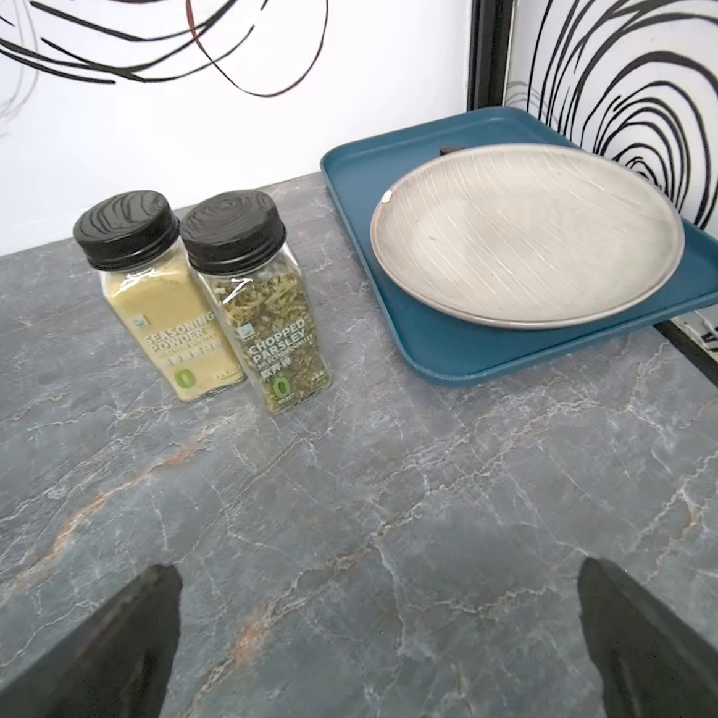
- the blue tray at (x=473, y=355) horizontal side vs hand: Right.
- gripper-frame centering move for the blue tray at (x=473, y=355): Right 2.1 inches, down 1.0 inches.
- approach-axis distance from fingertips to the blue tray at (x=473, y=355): 6.0 inches.
